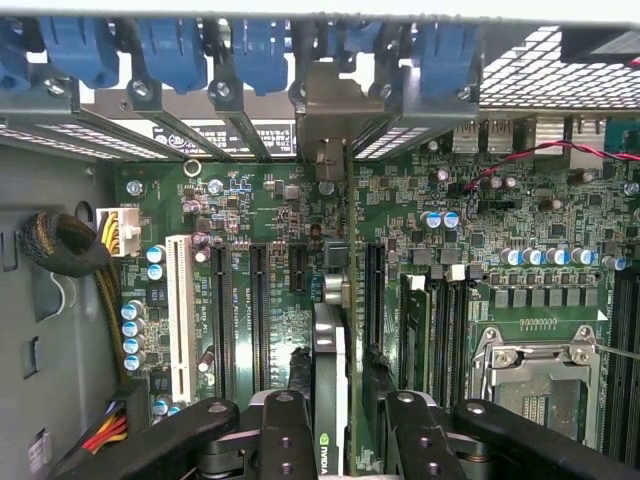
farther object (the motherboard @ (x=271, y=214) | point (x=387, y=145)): motherboard @ (x=271, y=214)
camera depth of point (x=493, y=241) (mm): 218
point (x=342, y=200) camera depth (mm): 212
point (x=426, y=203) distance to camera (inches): 8.4
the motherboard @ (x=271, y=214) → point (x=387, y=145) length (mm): 80
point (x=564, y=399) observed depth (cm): 22.7
